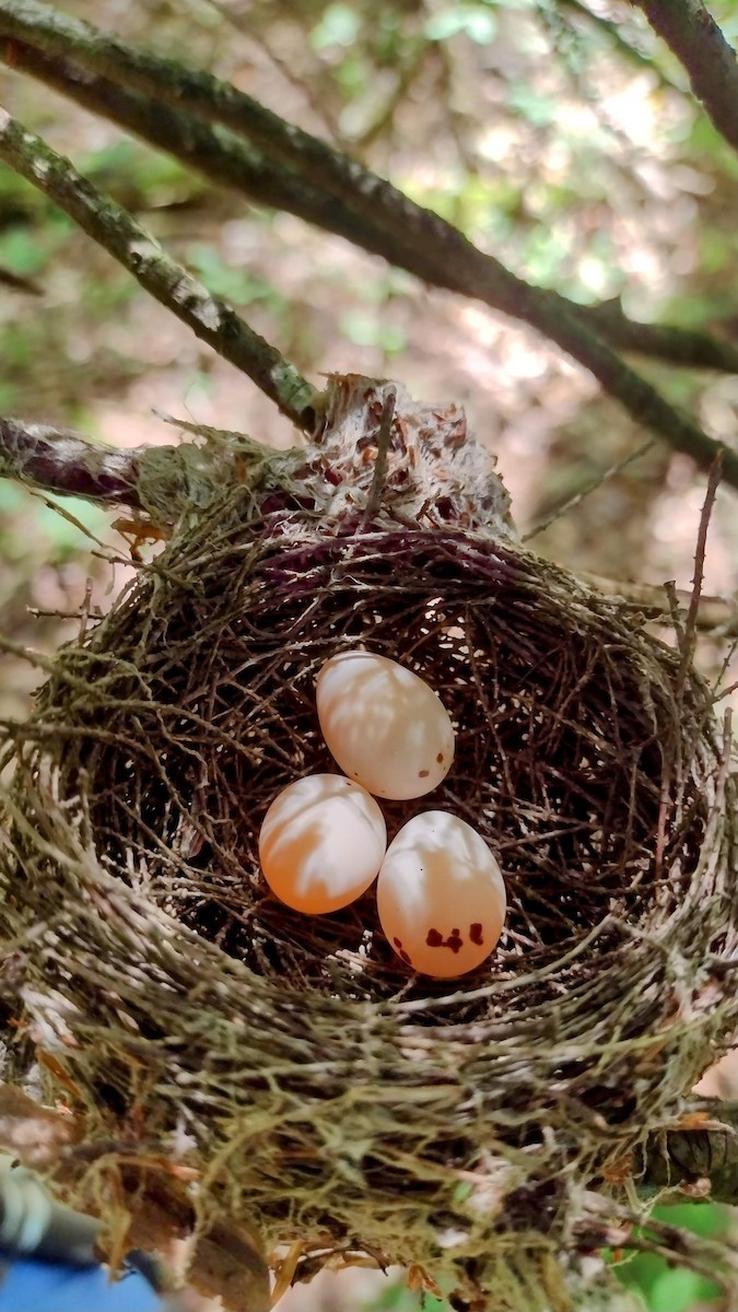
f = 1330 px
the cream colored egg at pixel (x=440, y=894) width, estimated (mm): 17
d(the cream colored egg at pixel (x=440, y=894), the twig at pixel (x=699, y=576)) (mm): 56
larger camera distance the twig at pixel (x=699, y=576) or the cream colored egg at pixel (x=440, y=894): cream colored egg
